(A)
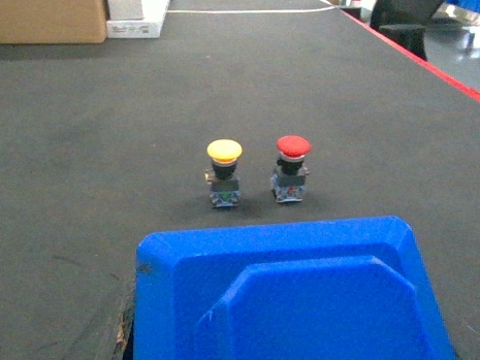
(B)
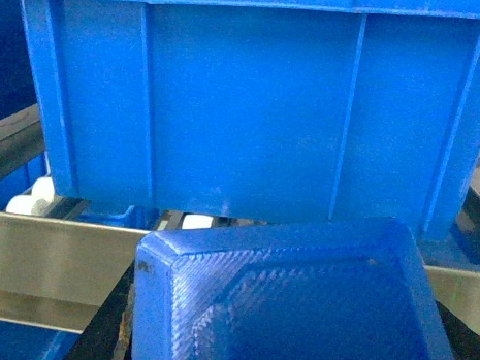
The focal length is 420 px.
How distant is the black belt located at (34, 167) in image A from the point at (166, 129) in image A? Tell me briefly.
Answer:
~8.3 inches
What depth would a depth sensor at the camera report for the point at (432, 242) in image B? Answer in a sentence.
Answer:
I'd say 12.2 inches.
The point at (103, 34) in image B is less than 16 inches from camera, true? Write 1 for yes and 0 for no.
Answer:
1
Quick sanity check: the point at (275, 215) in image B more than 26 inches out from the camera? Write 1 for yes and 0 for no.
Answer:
0
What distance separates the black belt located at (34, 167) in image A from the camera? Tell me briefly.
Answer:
Roughly 22.5 inches from the viewpoint.
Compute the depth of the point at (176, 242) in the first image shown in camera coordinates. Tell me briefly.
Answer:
Roughly 2.7 inches from the viewpoint.
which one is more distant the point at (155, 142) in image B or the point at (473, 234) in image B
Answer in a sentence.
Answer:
The point at (473, 234) in image B is the farther one.
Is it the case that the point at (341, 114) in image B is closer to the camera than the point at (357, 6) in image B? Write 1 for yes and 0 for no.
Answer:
0
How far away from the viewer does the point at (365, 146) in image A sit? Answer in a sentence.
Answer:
It's about 25.9 inches away.
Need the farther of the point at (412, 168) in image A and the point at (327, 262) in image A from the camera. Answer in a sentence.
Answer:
The point at (412, 168) in image A is more distant.
